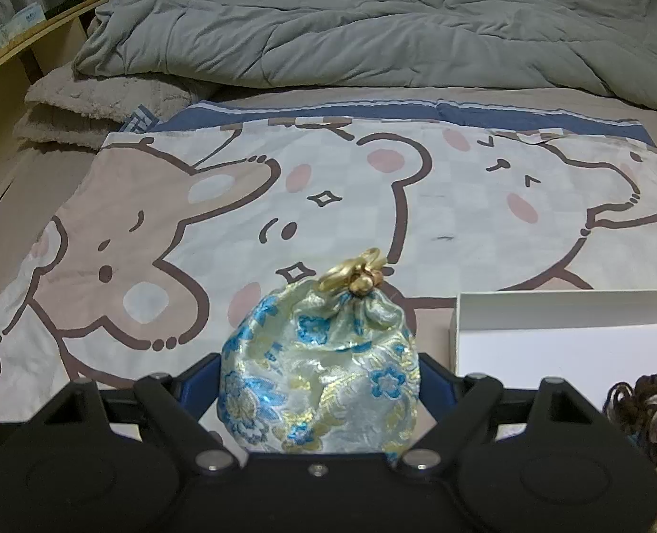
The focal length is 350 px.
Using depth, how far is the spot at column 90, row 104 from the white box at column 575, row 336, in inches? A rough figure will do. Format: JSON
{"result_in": 33}

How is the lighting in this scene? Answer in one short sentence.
The lighting is soft and fairly even.

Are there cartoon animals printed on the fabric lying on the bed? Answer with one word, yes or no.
Yes

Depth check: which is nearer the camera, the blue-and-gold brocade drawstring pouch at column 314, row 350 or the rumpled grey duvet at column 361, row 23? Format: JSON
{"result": "blue-and-gold brocade drawstring pouch"}

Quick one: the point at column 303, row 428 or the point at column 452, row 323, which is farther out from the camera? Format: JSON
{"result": "point at column 452, row 323"}

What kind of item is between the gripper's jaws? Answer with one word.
Pouch

